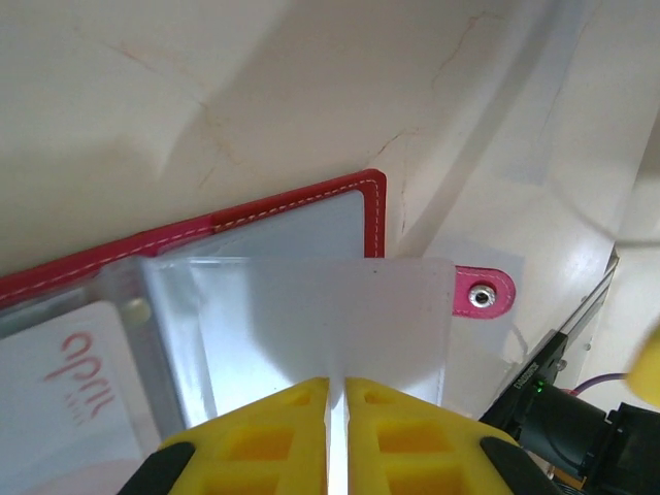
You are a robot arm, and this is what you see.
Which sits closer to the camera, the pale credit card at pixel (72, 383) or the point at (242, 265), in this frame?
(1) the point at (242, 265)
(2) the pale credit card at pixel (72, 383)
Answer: (2) the pale credit card at pixel (72, 383)
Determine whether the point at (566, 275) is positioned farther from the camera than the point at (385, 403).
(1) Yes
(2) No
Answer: (1) Yes
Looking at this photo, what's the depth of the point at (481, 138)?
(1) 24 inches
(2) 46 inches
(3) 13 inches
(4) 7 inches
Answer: (4) 7 inches
